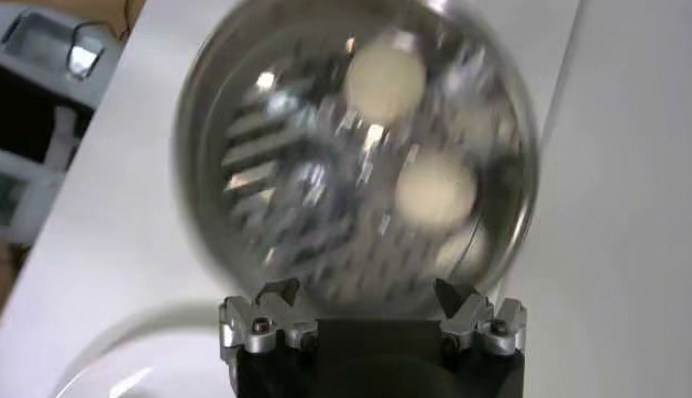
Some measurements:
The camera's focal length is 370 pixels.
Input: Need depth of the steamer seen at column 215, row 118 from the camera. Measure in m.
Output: About 0.315 m.
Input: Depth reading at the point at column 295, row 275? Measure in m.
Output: Looks like 0.323 m.
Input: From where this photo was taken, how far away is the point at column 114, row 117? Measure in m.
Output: 0.447 m or so.
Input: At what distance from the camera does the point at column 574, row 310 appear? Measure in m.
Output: The point at column 574, row 310 sits about 0.534 m away.
